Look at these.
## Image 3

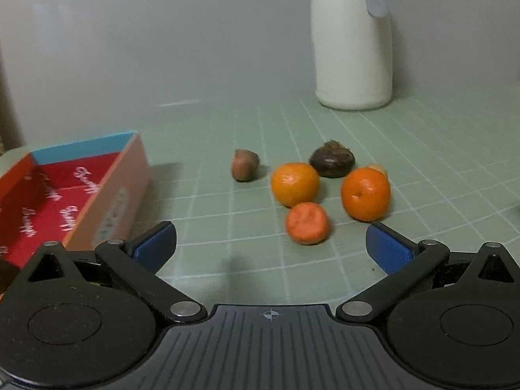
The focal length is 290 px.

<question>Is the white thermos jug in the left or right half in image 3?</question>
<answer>right</answer>
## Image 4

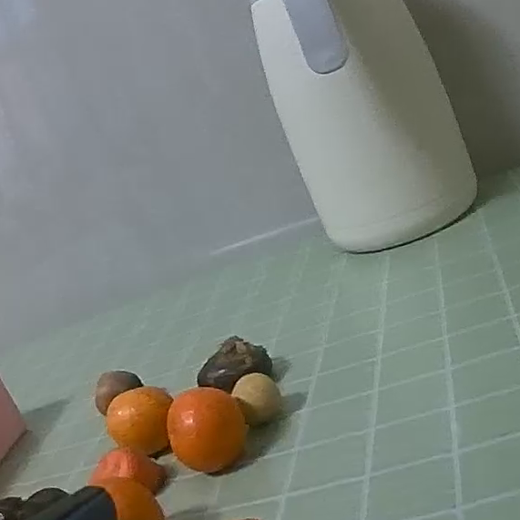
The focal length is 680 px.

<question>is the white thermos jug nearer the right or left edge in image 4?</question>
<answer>right</answer>
